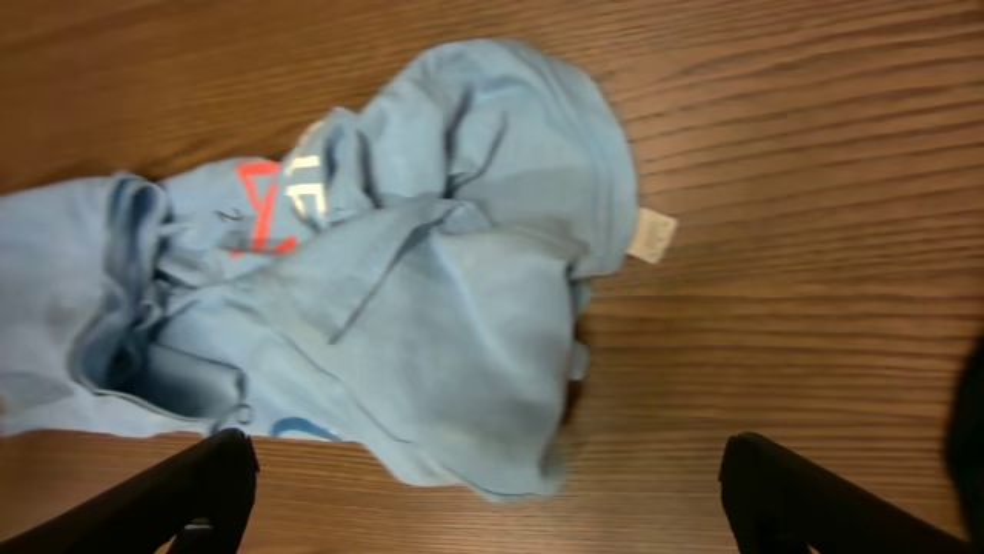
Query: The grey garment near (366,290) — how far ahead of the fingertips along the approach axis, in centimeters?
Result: About 15.9 cm along the axis.
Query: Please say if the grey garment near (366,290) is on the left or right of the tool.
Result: Going by the photo, left.
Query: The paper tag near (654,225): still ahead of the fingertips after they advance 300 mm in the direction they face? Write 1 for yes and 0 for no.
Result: 0
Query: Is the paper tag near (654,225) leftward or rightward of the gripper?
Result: The paper tag near (654,225)? right.
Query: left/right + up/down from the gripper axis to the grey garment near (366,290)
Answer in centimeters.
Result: Move the gripper 6.3 cm to the left and 4.3 cm down.
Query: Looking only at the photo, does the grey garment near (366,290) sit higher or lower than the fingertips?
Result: The grey garment near (366,290) is higher in the photo.
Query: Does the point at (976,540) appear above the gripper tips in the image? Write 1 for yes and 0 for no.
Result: 0.
